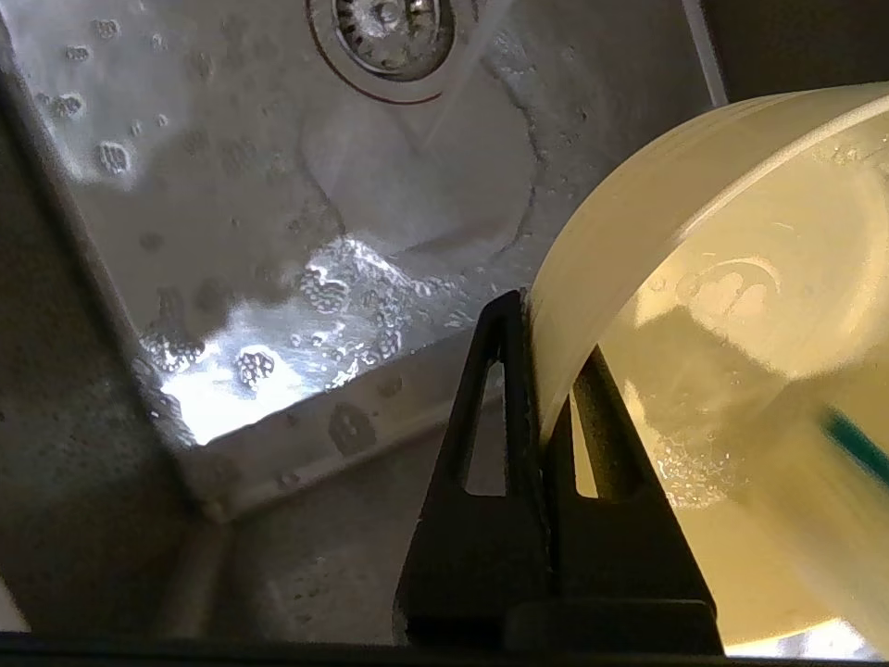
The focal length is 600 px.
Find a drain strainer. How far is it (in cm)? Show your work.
Location: (395, 33)
Edges: (341, 40), (452, 40)
Size in the image = 452 − 341 = 111 px
Actual size ≈ 7.6 cm
Depth = focal length × actual size / size in the image = 600 × 7.6 / 111 = 41.1 cm
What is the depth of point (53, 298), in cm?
29.6
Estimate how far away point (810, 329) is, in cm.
16.2
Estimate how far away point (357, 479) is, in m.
0.382
